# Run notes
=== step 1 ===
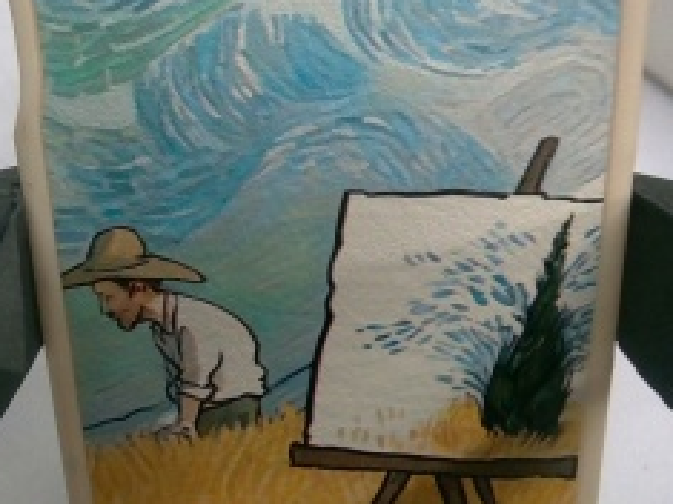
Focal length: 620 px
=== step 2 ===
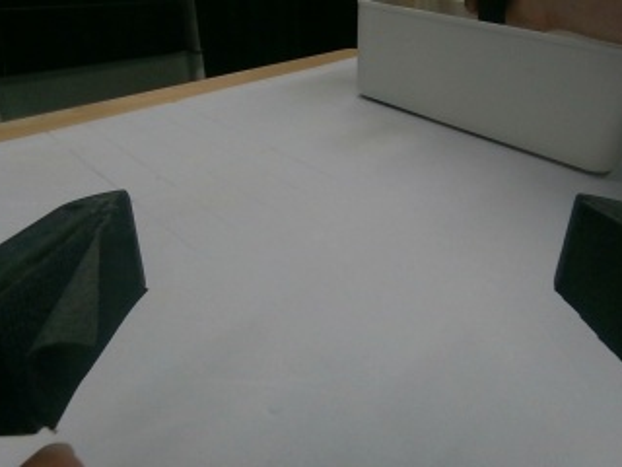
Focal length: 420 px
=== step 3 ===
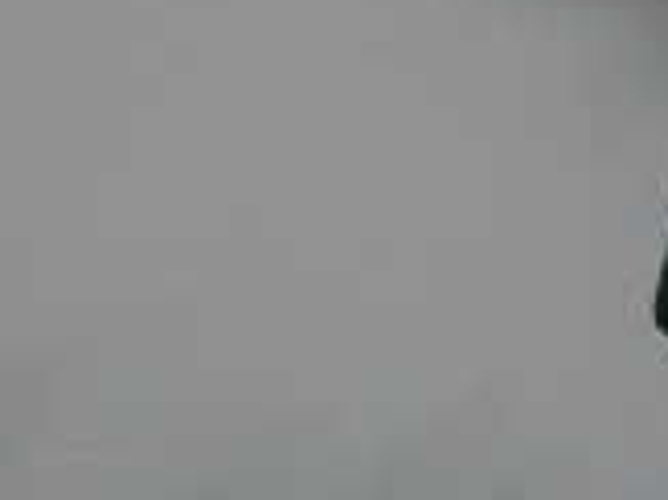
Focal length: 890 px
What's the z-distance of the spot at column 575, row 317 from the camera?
22.0 centimeters
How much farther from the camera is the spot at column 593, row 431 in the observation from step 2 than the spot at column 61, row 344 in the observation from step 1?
8.1 centimeters
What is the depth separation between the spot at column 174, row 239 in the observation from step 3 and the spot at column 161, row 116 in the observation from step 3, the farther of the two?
3.9 centimeters
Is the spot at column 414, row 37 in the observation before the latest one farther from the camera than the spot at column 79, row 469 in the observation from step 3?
yes
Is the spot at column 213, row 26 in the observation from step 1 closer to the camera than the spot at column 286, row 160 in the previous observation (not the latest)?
yes
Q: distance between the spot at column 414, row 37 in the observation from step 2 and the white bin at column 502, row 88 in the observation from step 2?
9.3 centimeters
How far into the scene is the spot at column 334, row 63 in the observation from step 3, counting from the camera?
29.4 centimeters
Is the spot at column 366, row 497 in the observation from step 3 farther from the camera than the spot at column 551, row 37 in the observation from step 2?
no
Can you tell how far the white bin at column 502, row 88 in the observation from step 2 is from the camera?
34.6 centimeters
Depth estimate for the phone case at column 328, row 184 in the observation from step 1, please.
7.5 centimeters
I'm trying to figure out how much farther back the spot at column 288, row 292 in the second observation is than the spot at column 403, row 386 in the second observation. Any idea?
4.4 centimeters
